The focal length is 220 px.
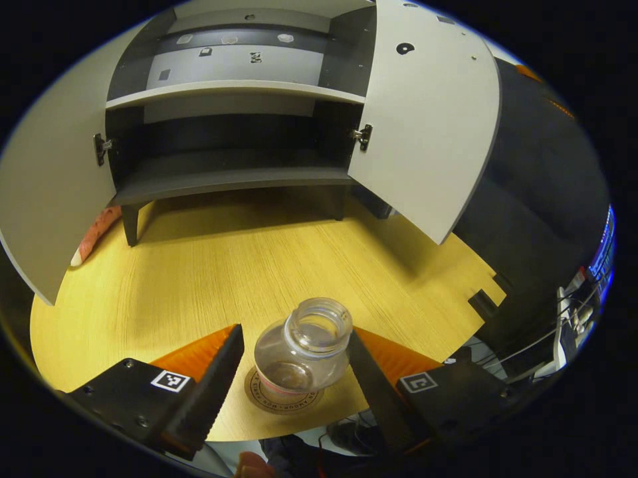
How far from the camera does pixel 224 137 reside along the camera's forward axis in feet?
1.433

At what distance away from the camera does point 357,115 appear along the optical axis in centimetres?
32.8

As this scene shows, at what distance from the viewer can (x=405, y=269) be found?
1.172 ft

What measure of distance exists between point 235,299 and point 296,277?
0.095 m

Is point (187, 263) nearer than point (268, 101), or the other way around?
point (187, 263)

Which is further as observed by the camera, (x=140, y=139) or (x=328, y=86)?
(x=328, y=86)

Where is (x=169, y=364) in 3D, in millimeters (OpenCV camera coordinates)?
(-73, 73, 69)

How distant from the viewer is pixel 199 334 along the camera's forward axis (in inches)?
7.91

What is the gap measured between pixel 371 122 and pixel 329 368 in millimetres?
366

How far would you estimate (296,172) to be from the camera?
34.8 centimetres

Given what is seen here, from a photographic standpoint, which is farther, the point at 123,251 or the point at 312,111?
the point at 312,111

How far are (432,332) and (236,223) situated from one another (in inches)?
15.72

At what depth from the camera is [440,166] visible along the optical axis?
210mm

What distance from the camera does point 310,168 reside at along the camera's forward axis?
373 millimetres

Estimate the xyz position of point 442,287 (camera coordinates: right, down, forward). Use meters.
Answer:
(0.230, 0.098, 0.334)

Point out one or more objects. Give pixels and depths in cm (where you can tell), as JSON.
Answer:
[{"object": "cabinet", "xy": [231, 176], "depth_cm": 29.9}, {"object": "coaster", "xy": [285, 401]}, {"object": "bottle", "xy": [301, 348], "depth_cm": 9.8}, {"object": "yellow wooden table", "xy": [217, 279], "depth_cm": 27.4}]

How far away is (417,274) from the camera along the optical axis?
1.148 feet

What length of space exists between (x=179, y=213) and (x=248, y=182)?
208 mm
